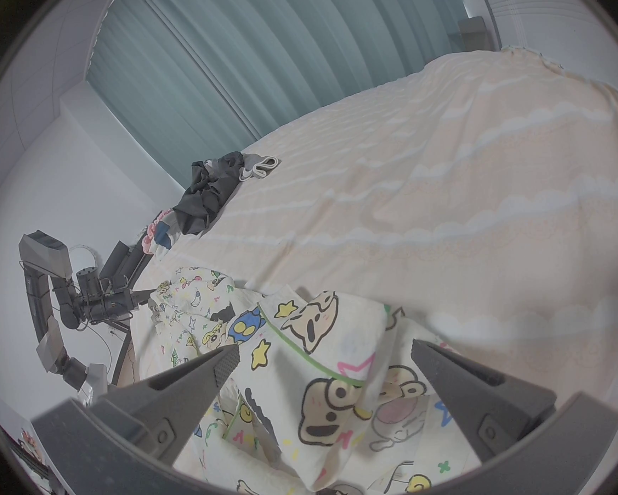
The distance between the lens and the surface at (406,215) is 161 millimetres.
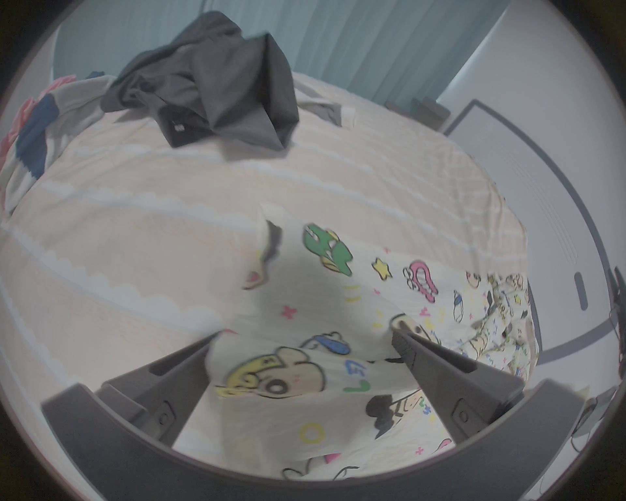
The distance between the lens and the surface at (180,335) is 78 millimetres.
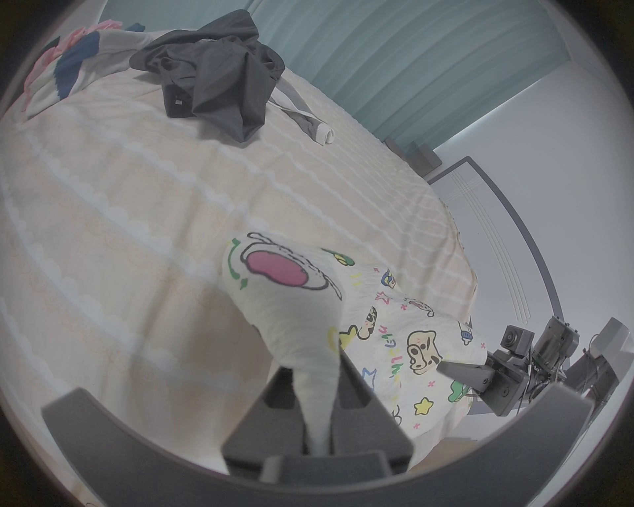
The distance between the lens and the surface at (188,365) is 95 millimetres.
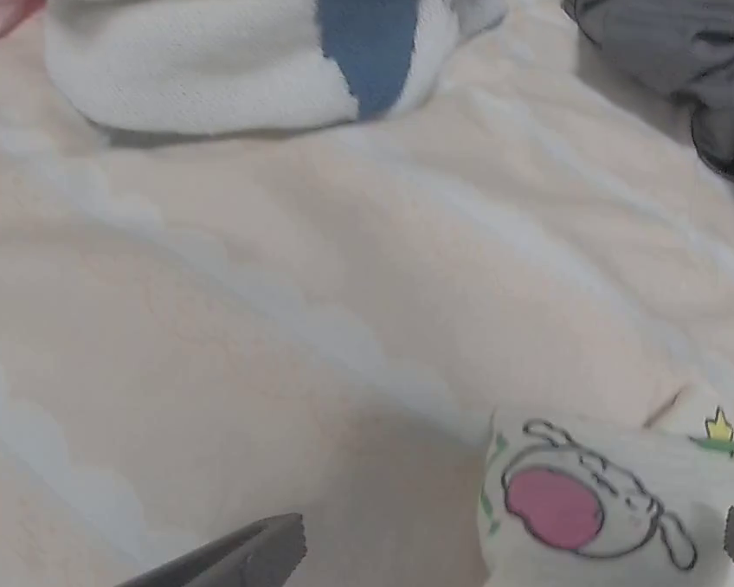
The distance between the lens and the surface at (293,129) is 179 millimetres.
